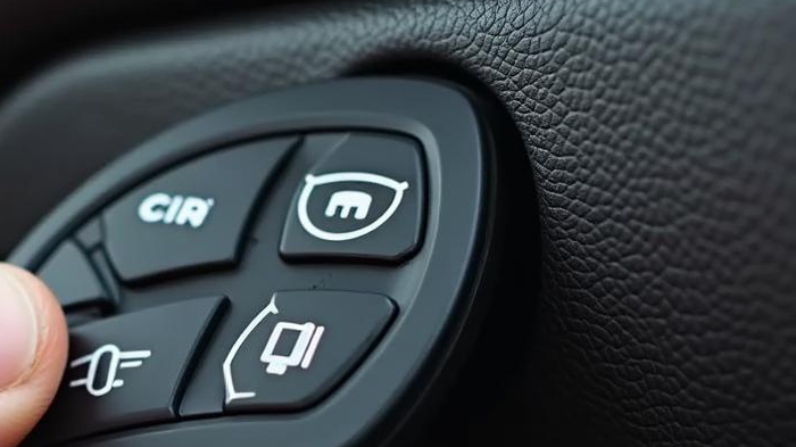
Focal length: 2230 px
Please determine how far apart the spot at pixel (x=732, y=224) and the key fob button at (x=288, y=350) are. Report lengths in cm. 4.7 cm
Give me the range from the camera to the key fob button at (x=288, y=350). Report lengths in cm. 23.3 cm
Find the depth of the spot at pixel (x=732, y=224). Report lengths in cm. 21.4 cm
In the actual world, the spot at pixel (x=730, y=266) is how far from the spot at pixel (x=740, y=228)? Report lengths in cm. 0.4 cm
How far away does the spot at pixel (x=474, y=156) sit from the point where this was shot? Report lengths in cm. 23.3 cm
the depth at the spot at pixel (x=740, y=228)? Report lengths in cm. 21.3 cm
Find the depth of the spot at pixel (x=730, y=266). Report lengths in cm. 21.5 cm
